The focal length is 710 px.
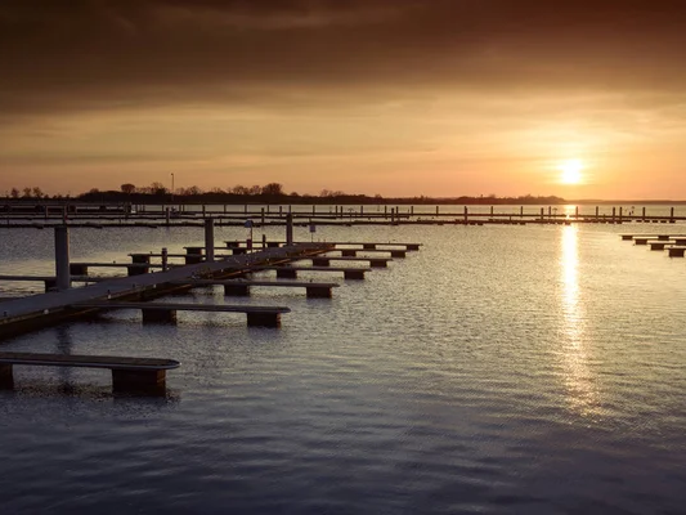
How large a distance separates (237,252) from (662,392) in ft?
113

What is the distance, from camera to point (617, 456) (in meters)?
9.89

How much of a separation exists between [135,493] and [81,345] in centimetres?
956

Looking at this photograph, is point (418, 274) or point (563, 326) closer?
point (563, 326)

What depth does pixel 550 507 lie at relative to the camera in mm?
8311

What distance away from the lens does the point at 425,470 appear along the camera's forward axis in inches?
366

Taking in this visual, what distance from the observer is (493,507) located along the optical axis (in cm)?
831

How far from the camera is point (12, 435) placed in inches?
425

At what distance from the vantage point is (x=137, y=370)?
1283 centimetres

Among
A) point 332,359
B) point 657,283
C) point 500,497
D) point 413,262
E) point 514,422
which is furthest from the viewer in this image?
point 413,262

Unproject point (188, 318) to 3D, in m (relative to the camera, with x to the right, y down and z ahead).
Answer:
(-4.66, 1.85, 21.46)

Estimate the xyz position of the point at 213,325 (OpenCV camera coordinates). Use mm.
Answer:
(-3723, 1937, 20349)

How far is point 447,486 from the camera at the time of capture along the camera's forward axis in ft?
29.1

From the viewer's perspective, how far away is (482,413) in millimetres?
11743

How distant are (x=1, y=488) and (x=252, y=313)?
11379mm

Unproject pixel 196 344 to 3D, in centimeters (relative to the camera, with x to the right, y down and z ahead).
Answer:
(-364, 216, 1763)

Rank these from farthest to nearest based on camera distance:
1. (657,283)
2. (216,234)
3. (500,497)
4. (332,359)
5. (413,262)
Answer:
(216,234) → (413,262) → (657,283) → (332,359) → (500,497)

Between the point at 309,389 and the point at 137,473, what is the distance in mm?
4432

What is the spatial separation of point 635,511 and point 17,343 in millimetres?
14663

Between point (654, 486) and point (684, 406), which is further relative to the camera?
point (684, 406)

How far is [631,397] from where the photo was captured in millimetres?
12758

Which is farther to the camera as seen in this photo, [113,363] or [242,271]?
[242,271]

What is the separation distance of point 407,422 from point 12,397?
23.3 feet
